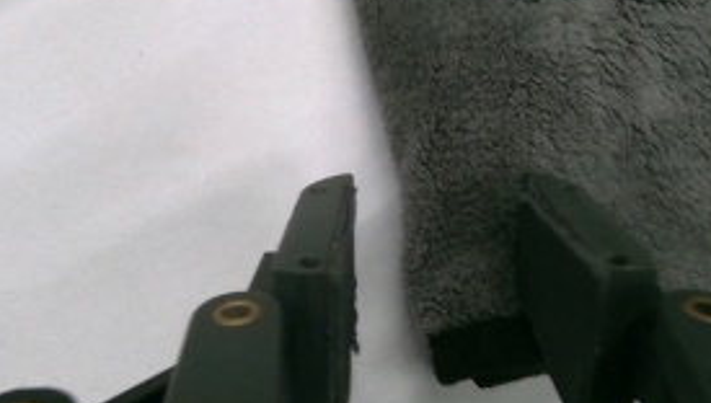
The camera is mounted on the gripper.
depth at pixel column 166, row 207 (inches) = 5.0
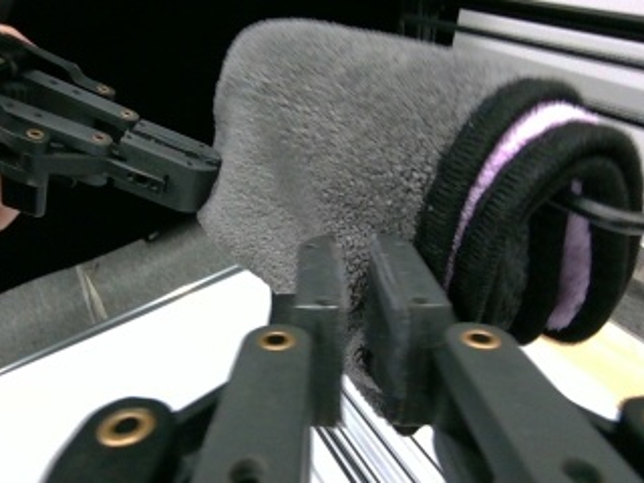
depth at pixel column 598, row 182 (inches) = 3.8
